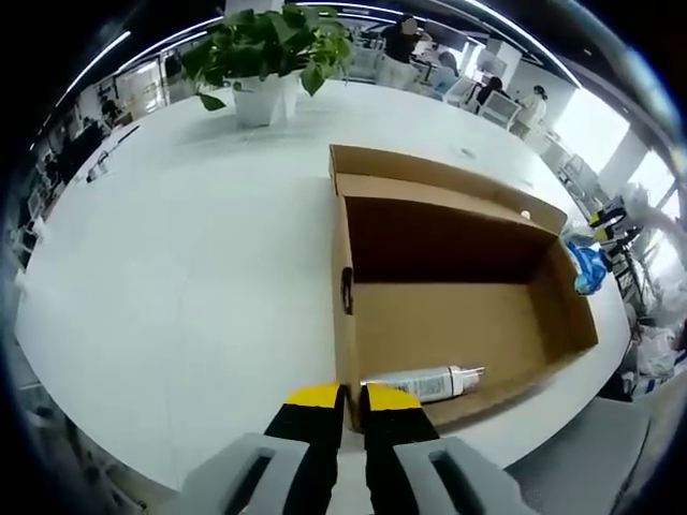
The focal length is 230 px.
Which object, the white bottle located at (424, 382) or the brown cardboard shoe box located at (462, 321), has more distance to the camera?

Looking at the white bottle located at (424, 382) and the brown cardboard shoe box located at (462, 321), the one further back is the brown cardboard shoe box.

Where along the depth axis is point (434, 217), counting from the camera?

In this image, the depth of point (434, 217) is roughly 17.3 centimetres.

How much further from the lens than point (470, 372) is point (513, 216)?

From the camera, point (513, 216) is more distant than point (470, 372) by 9.7 centimetres.

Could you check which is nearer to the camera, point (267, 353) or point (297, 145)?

Comparing point (267, 353) and point (297, 145), the smaller distance from the camera belongs to point (267, 353).

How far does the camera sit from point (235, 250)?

Point (235, 250) sits 22.6 centimetres from the camera.

